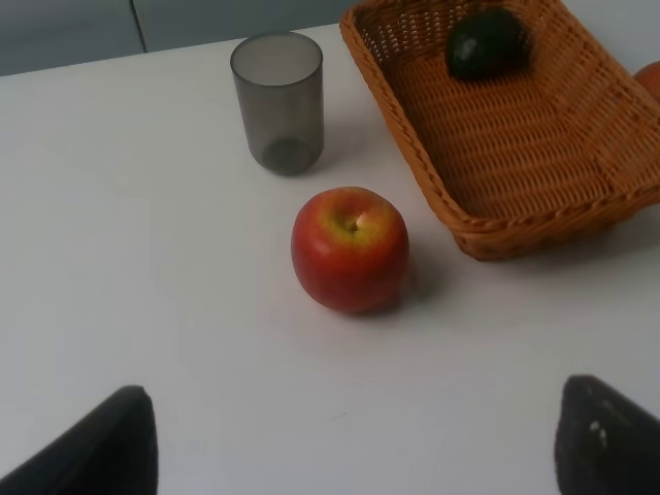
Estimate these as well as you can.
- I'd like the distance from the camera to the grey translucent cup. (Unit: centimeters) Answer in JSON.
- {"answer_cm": 44.3}
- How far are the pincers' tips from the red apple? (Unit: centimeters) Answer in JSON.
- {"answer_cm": 25.4}
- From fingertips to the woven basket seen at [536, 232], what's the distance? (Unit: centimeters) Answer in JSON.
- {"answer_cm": 29.7}
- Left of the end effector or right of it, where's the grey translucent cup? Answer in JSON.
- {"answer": "left"}
